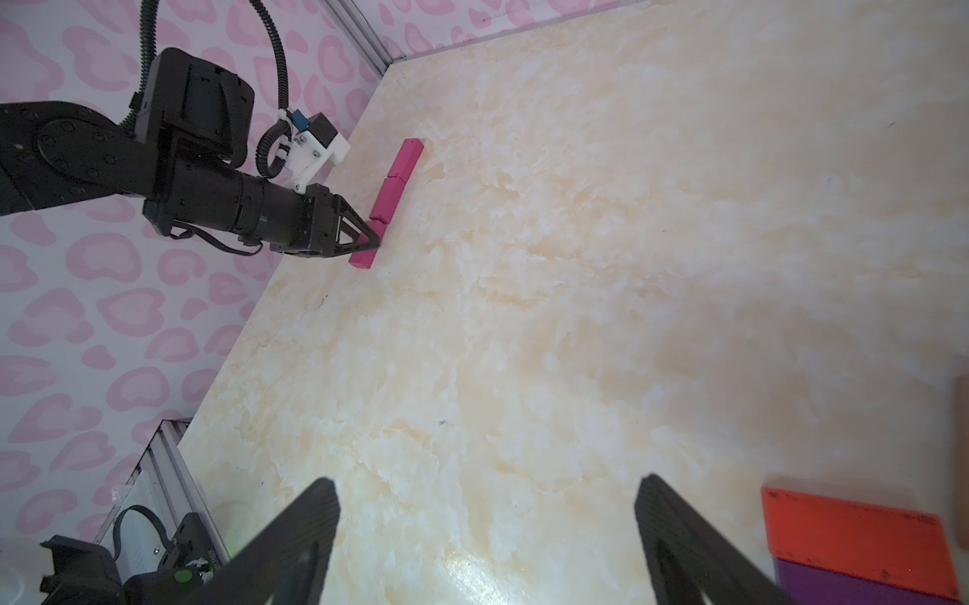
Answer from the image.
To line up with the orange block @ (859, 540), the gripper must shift right.
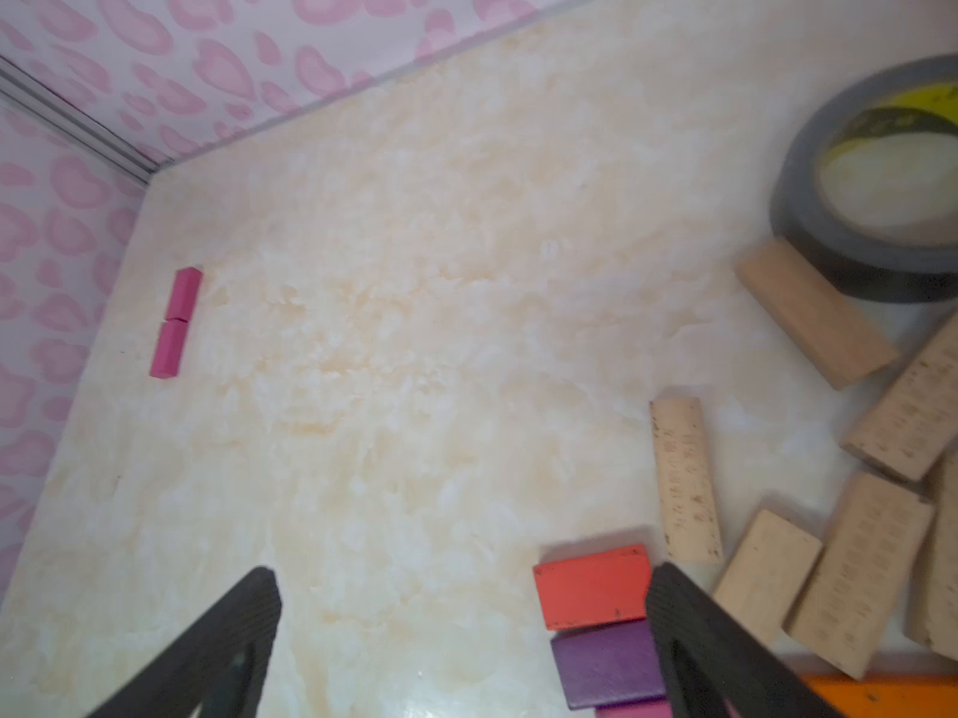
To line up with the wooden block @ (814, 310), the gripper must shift right.
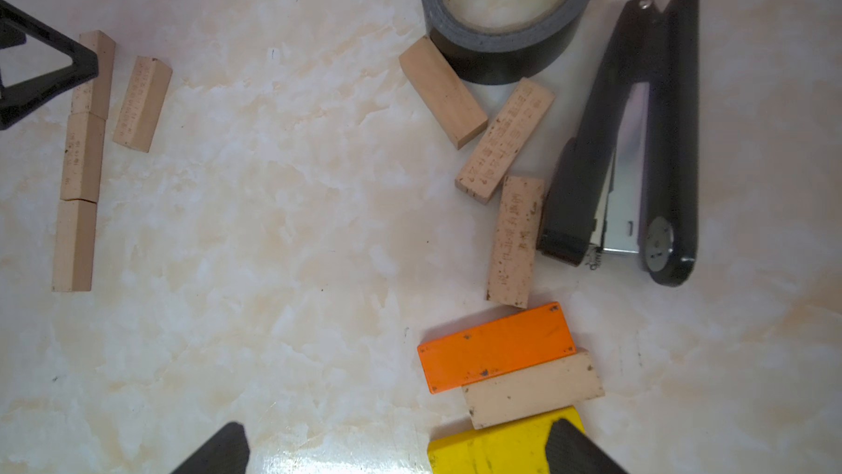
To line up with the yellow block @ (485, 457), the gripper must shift right.
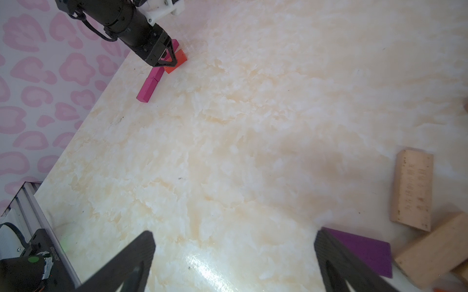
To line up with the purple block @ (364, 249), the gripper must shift right.
